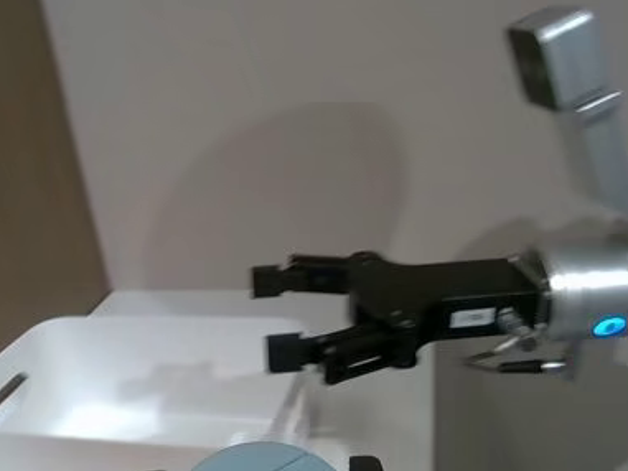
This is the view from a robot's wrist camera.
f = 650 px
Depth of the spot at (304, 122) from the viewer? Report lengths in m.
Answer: 0.828
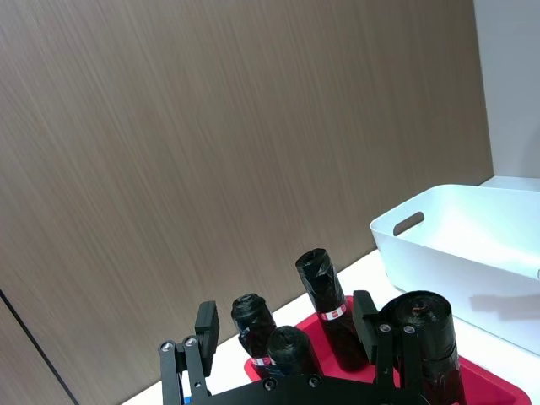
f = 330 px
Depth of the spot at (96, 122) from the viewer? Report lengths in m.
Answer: 0.453
